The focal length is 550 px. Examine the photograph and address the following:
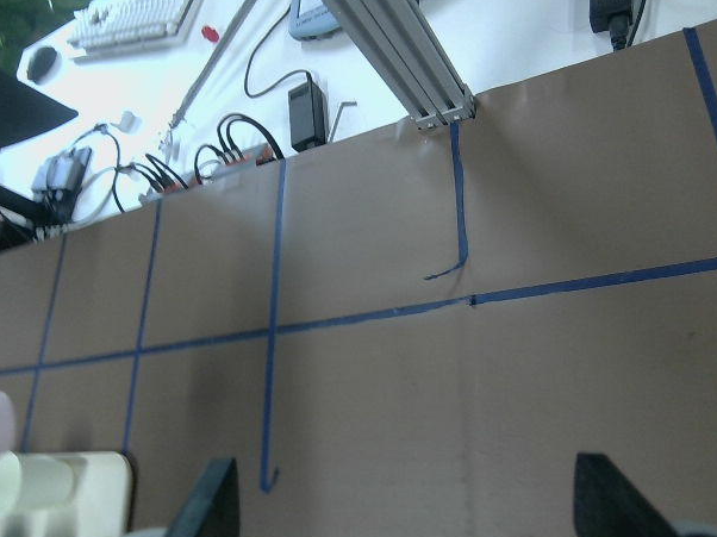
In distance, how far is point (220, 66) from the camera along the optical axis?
3.611 feet

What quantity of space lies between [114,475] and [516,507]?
526 mm

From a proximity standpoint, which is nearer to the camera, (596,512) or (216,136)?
(596,512)

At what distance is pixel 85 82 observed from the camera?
1.339 meters

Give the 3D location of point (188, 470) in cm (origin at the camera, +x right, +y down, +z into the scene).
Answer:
(-22.5, 26.9, 73.5)

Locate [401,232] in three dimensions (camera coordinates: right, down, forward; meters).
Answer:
(0.051, -0.042, 0.649)

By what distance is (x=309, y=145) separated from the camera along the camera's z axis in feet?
2.787

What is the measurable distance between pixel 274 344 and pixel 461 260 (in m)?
0.275

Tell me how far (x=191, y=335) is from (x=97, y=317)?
19.5cm

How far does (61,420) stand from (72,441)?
0.130 feet

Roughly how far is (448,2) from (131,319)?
0.666 m

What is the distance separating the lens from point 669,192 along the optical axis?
0.476 metres

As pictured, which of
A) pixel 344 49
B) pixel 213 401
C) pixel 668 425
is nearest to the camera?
pixel 668 425

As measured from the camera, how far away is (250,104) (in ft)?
3.317

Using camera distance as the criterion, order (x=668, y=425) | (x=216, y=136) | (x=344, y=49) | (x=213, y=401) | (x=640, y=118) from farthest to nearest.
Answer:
(x=216, y=136)
(x=344, y=49)
(x=213, y=401)
(x=640, y=118)
(x=668, y=425)

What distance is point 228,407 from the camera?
73.2 cm

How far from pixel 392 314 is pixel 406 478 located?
173 mm

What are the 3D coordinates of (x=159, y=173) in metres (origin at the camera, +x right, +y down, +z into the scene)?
(-0.370, -0.177, 1.030)

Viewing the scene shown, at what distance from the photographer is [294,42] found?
100.5 centimetres

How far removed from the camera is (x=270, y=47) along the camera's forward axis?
1046 millimetres

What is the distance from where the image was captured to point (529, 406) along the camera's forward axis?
501mm

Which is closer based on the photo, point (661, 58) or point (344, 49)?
point (661, 58)

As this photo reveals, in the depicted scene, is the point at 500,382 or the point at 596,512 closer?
the point at 596,512
